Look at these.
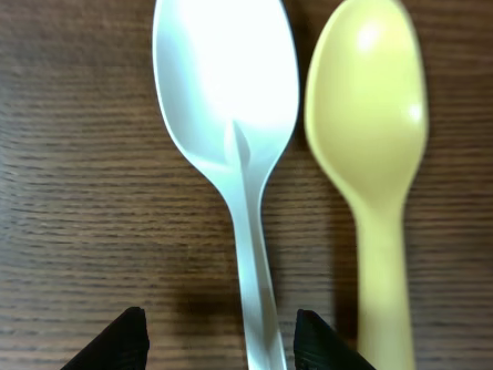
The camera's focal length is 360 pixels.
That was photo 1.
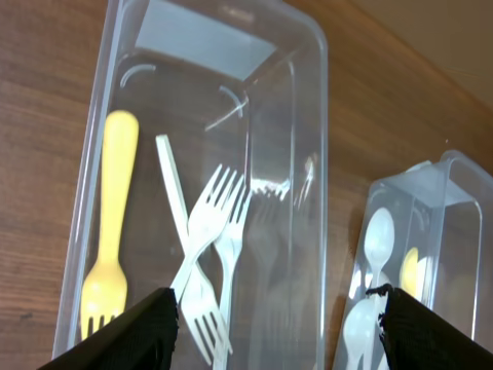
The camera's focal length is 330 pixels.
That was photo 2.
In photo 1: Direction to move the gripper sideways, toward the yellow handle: right.
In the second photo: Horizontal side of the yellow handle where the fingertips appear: right
